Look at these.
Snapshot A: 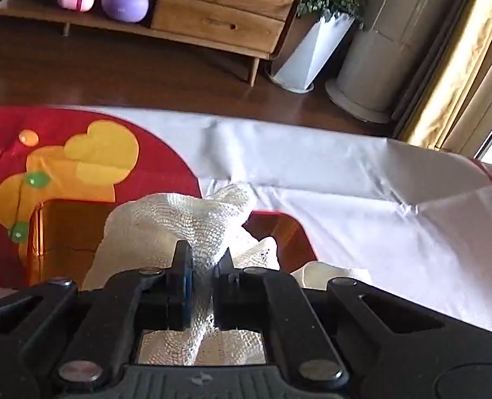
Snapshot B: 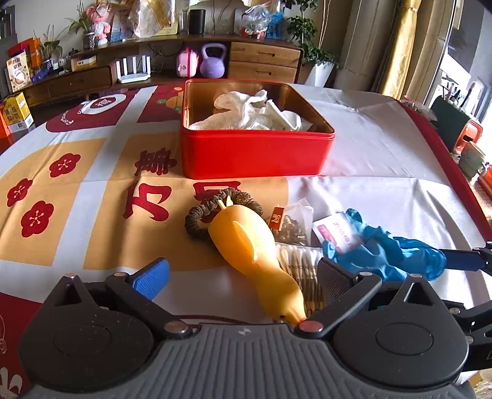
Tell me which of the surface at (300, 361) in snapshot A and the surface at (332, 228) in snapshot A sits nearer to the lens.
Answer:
The surface at (300, 361) in snapshot A
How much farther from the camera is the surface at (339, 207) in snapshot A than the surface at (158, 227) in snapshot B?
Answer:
21.5 cm
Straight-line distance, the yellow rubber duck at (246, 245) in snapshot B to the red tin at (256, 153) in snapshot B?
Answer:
~12.1 cm
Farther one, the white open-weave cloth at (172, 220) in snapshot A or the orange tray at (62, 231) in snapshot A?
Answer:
The orange tray
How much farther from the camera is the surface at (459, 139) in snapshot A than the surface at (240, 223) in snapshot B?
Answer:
150.3 cm
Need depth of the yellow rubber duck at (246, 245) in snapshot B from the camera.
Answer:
~15.5 cm
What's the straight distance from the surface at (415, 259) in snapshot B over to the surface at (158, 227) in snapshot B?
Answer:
~23.6 cm
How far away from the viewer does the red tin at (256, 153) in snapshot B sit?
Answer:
~24.2 cm
